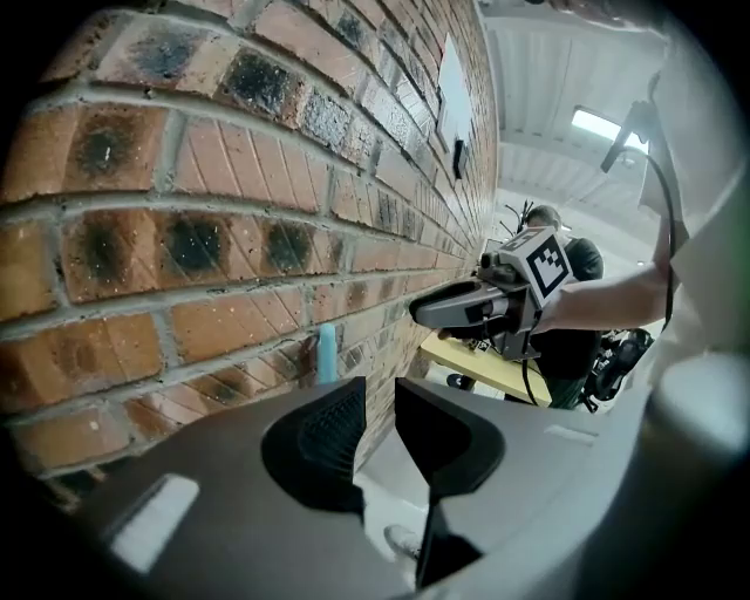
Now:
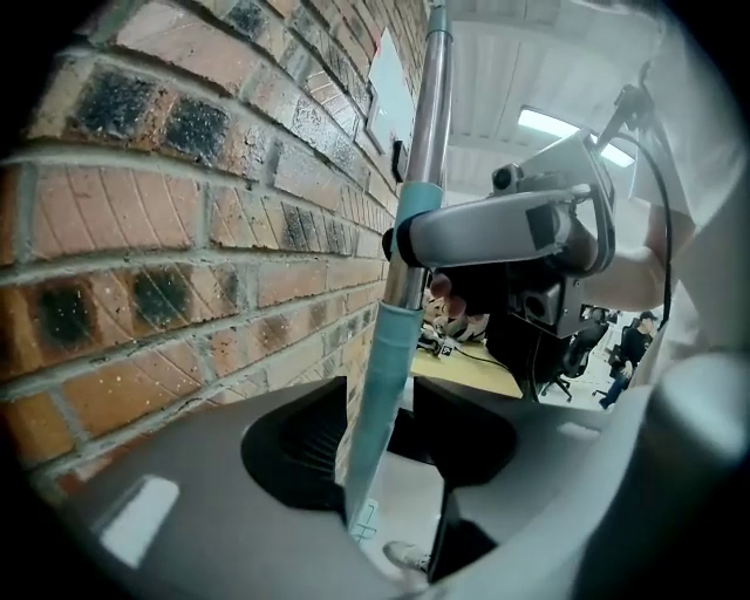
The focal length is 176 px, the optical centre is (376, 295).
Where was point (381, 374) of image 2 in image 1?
moved
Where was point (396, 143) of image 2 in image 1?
[458, 142]
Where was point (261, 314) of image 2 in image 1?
[352, 278]
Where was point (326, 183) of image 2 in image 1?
[407, 176]
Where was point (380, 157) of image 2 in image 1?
[445, 155]
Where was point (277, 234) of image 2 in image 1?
[372, 215]
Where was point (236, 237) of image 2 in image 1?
[347, 212]
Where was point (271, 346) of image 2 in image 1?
[352, 306]
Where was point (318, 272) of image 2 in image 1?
[393, 251]
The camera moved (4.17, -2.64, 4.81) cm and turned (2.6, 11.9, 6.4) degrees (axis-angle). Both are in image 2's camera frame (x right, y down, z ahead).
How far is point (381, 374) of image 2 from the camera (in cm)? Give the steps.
Match in image 1: it moved, so can't triangulate
Depth by eye ~ 8.9 cm
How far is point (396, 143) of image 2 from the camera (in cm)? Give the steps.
Match in image 1: (458, 142)
Lens distortion: too large to triangulate
Depth by eye ~ 36.4 cm
